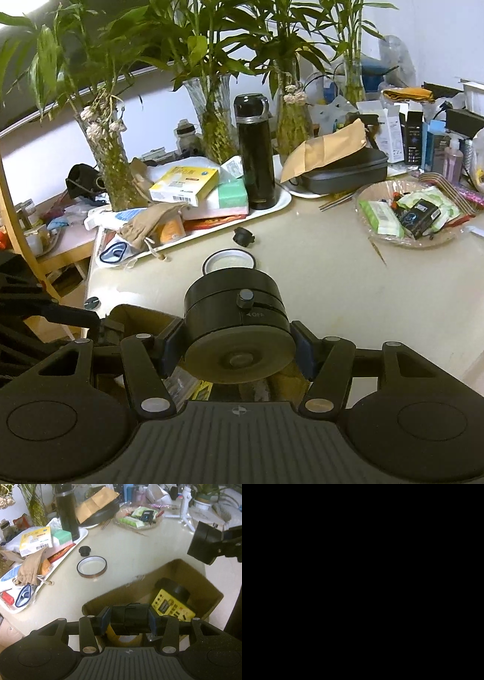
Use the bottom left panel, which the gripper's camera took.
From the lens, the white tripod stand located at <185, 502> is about 50.8 cm away.
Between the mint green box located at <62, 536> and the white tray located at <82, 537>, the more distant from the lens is the white tray.
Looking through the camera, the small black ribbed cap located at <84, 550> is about 39.9 cm away.
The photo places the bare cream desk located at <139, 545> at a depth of 45.2 cm.
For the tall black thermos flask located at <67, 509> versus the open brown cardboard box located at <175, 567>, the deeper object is the tall black thermos flask.
